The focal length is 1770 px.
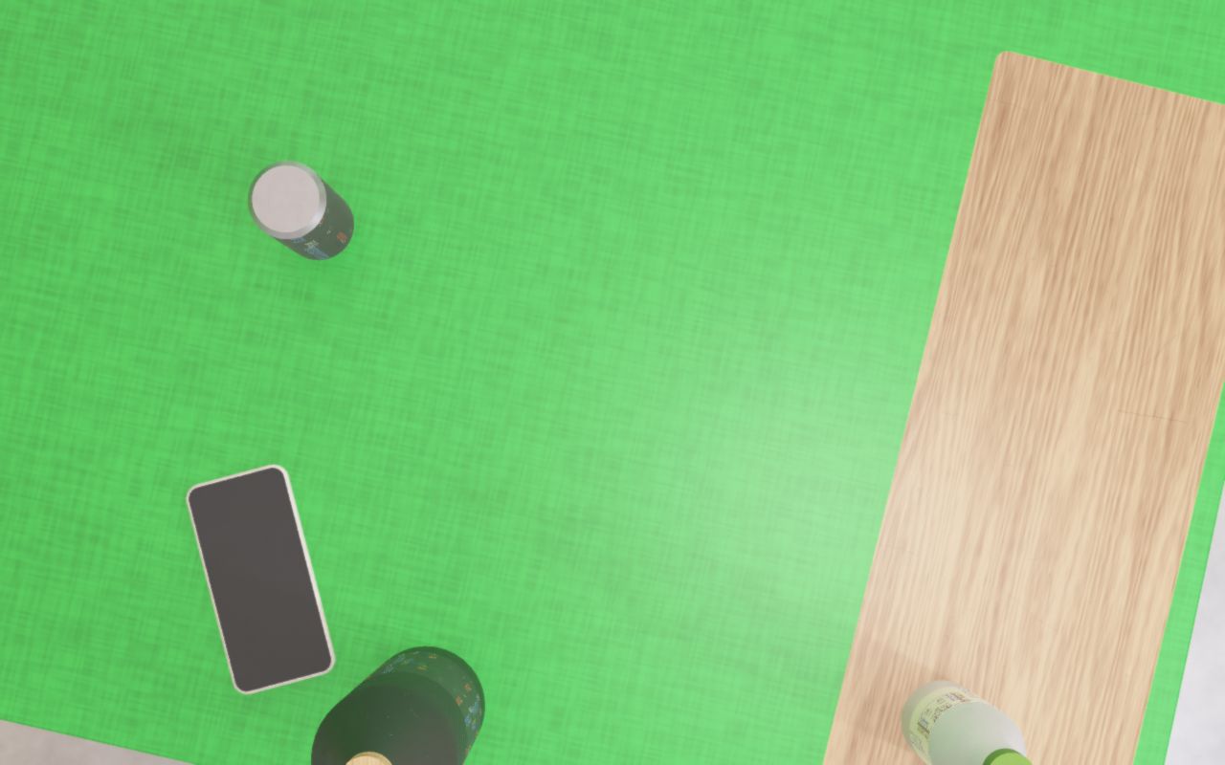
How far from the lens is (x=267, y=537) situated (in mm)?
1296

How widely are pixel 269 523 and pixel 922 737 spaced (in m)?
0.492

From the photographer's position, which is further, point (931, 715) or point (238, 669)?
point (238, 669)

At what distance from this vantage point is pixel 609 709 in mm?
1298

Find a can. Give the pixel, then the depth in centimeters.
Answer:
(300, 210), 118.0 centimeters

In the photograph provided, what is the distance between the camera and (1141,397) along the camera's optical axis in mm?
1306

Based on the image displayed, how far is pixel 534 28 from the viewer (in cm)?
132.0

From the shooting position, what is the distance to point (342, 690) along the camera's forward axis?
129.9 cm

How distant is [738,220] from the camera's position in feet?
4.309

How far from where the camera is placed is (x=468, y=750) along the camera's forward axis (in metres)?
1.168

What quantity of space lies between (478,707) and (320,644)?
134 millimetres

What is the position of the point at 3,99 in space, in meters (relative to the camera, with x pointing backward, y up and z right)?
(-1.319, 0.211, -0.455)

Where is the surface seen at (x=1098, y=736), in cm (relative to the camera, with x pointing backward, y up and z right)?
(-129.5, -26.0, 35.6)

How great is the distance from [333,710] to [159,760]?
1.228 metres

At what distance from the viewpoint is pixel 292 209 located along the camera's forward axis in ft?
3.871

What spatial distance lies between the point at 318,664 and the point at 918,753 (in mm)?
436
